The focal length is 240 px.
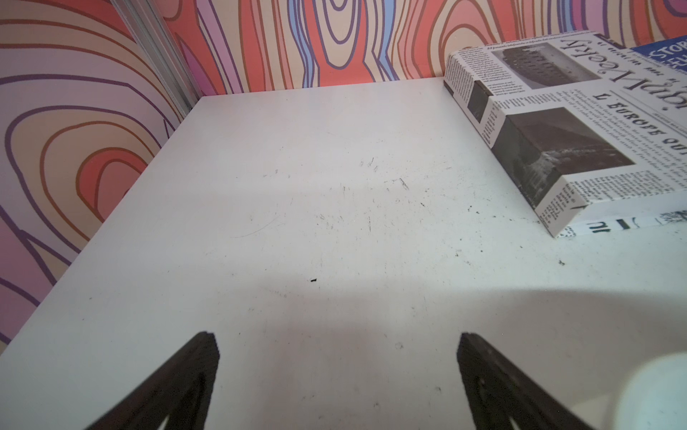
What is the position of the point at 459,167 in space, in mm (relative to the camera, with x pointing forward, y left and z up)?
(243, -116, 41)

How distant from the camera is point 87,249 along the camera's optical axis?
228 mm

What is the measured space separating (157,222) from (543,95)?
0.401 m

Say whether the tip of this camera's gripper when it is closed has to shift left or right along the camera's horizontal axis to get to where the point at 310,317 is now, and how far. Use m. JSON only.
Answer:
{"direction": "left", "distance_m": 0.025}

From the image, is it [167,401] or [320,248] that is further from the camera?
[320,248]

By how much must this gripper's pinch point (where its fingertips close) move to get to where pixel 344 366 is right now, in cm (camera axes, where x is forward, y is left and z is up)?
(5.5, 0.0, -4.0)

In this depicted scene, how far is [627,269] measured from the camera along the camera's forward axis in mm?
168

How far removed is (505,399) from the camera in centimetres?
7.2

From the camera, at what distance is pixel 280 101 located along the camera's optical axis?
0.367 metres

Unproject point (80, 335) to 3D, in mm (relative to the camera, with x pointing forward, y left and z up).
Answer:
(179, 198, -87)

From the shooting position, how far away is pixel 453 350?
0.489 feet

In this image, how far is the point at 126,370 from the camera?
0.161m

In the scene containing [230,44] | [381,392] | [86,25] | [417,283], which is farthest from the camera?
[230,44]

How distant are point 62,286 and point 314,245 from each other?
0.721 feet

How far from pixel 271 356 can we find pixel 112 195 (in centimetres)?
30.0

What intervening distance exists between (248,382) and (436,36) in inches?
17.37

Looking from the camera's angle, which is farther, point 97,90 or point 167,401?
point 97,90

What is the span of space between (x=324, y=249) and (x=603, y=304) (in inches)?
7.59

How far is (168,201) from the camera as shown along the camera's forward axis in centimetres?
25.7

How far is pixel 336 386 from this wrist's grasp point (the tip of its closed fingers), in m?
0.069

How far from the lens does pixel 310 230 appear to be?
21.6 cm

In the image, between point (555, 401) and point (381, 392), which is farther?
point (381, 392)

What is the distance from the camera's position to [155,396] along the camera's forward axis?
0.065 m

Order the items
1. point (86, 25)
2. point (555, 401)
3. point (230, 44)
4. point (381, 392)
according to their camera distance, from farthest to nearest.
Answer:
point (230, 44) → point (86, 25) → point (381, 392) → point (555, 401)

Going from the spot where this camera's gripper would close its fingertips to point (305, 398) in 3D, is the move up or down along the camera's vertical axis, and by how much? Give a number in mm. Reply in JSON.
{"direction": "down", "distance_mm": 53}

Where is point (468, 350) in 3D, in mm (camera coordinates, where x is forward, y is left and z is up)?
(90, -46, -49)

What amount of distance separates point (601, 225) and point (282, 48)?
16.68 inches
